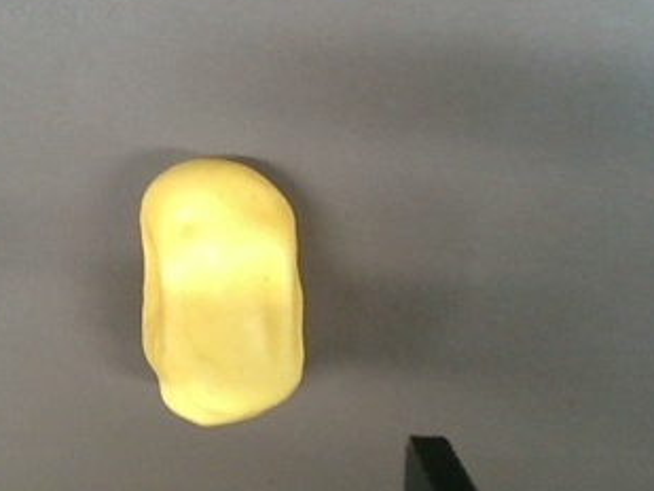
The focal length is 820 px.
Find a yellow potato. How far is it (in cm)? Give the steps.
Location: (216, 225)
Edges: (216, 158), (226, 421)
Span in pixels = sqrt((226 - 216)**2 + (421 - 158)**2) = 263 px
Actual span ~ 8.5 cm
Distance from the camera = focal length * actual span / span in pixels = 820 * 8.5 / 263 = 26.5 cm
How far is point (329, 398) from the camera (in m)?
0.314
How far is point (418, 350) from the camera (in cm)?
30.7
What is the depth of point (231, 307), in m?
0.259
